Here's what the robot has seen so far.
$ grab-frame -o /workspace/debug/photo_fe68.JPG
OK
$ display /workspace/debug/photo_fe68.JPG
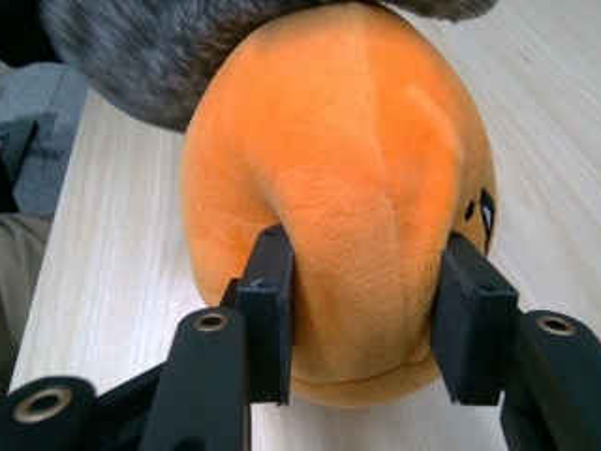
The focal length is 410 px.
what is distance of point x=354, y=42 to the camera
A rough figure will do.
~91 millimeters
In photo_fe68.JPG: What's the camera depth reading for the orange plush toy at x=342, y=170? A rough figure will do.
~84 millimeters
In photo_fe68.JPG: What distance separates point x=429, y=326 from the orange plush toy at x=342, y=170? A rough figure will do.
~40 millimeters
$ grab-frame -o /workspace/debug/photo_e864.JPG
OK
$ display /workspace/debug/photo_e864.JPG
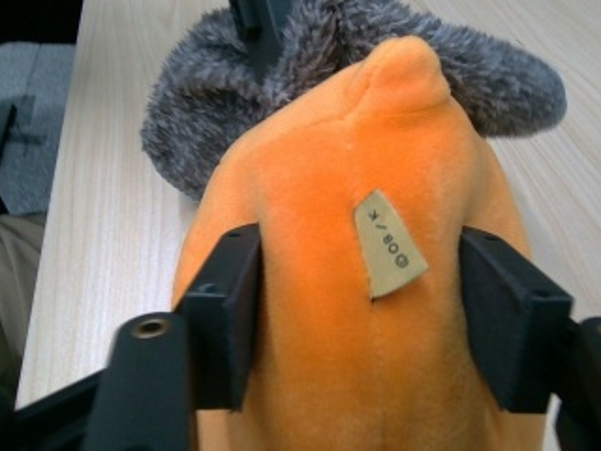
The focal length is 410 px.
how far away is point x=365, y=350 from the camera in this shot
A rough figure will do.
~79 millimeters
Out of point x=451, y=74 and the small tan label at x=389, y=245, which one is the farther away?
point x=451, y=74
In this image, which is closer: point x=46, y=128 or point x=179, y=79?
point x=179, y=79
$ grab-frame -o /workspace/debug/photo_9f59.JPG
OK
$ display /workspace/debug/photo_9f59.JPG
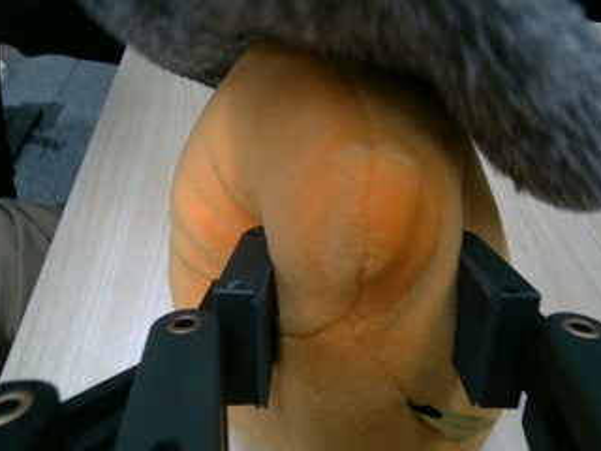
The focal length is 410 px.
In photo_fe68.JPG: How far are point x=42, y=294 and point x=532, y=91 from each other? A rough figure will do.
~340 millimeters
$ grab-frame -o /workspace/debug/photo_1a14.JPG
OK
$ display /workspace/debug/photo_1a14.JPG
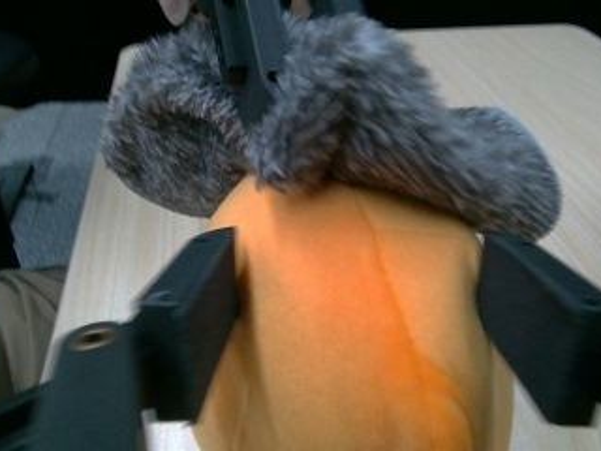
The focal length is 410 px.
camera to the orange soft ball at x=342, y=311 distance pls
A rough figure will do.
~93 millimeters
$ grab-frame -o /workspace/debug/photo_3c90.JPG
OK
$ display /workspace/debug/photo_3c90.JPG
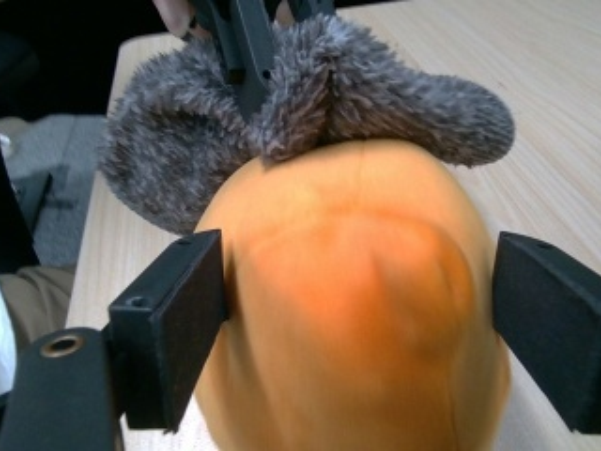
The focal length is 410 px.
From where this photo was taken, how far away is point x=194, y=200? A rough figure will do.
~150 millimeters
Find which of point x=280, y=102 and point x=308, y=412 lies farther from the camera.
point x=280, y=102
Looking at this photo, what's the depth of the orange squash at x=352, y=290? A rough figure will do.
~78 millimeters
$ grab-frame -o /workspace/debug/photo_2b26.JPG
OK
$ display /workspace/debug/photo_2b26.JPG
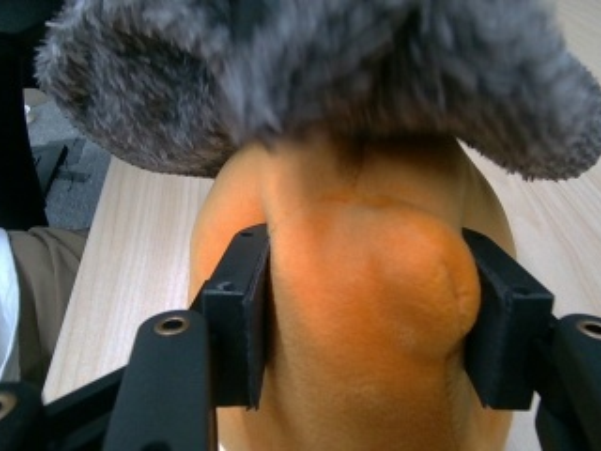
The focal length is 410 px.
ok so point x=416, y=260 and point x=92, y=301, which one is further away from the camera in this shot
point x=92, y=301
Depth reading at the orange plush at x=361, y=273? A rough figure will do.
~74 millimeters
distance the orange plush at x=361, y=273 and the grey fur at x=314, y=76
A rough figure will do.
~35 millimeters
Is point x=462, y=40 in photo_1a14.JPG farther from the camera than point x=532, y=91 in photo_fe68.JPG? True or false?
true
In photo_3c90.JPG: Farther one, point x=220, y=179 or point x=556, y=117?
point x=556, y=117
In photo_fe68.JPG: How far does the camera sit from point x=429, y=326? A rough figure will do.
~90 millimeters
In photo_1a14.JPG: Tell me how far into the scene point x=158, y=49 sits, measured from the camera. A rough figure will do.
~119 millimeters
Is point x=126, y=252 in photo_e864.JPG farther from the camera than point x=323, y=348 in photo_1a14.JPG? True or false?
true
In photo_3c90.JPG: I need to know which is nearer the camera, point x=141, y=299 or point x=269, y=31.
point x=141, y=299
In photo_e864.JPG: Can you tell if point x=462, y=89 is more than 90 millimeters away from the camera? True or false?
true
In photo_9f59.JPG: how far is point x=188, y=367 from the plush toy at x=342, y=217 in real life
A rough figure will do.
~34 millimeters
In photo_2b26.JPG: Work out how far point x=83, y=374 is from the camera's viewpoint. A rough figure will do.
~179 millimeters
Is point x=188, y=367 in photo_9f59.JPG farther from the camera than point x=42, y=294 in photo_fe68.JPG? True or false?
false
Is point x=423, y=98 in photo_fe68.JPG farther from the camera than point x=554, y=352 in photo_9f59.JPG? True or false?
true
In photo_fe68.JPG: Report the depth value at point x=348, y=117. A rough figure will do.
~87 millimeters
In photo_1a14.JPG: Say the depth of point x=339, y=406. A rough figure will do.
~87 millimeters
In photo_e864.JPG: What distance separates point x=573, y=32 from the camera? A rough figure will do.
~332 millimeters
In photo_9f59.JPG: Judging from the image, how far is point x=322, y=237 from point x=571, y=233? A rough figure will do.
~242 millimeters
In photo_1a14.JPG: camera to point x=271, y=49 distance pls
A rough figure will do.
~98 millimeters
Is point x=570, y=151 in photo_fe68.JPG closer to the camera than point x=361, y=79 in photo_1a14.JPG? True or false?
false
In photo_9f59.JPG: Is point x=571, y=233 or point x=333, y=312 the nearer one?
point x=333, y=312
